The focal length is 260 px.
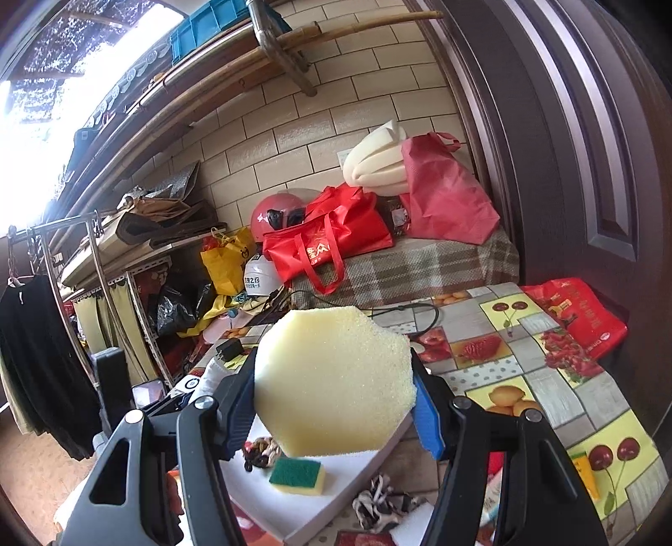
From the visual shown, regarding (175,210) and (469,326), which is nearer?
(469,326)

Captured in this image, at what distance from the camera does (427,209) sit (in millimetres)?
658

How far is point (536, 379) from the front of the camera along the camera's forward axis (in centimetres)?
27.2

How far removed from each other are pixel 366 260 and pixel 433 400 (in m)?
0.691

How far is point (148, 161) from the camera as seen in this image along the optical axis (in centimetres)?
115.0

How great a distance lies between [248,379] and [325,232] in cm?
67.3

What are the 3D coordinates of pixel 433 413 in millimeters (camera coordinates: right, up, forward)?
(32, -41, 71)

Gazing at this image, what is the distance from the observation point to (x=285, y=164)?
1028 millimetres

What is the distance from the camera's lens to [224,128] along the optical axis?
1.012 meters

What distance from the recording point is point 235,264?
3.215 feet

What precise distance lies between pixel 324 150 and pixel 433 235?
60.1 cm

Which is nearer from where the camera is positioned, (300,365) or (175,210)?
(300,365)

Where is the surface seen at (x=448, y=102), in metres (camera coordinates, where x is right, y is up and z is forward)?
(0.473, 0.755, 0.797)

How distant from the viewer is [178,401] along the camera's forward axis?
22.9 cm

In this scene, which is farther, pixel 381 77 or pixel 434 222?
pixel 381 77

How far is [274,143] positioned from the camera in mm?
1004

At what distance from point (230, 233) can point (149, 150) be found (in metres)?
0.711

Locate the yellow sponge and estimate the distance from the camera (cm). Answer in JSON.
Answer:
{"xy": [334, 378], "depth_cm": 9.1}
